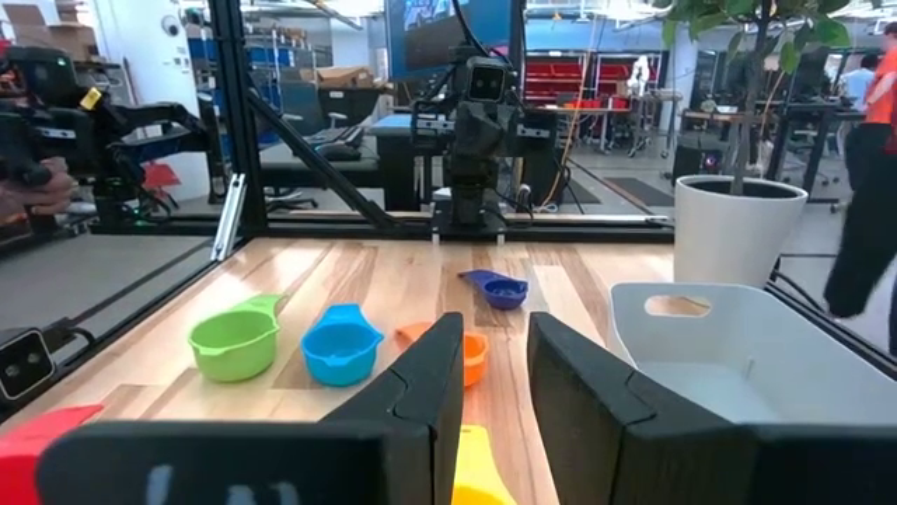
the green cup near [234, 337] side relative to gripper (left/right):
left
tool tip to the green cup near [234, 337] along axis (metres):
0.272
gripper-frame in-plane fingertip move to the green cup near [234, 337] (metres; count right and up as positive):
-0.215, -0.162
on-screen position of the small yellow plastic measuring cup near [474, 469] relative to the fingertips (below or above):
below
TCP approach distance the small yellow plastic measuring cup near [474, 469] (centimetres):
10.0
